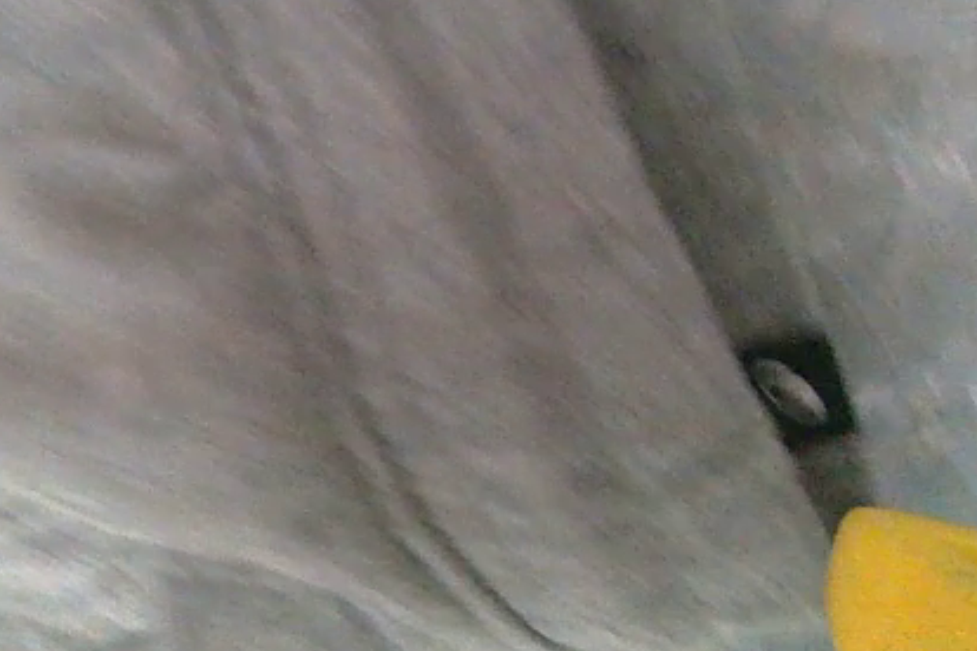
my fingertips and the dark eyelet near 794,388: how far apart in centimetres? Roughly is fine. about 9 cm
